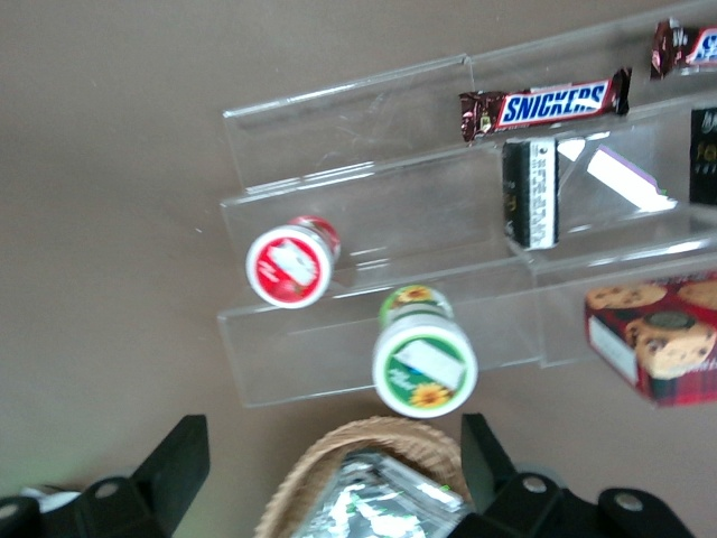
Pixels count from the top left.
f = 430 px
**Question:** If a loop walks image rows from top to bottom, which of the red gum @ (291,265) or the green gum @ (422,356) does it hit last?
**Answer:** the green gum

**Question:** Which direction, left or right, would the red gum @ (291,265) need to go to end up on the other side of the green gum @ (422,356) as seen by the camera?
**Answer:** right

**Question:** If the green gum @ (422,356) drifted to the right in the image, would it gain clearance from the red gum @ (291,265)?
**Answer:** yes

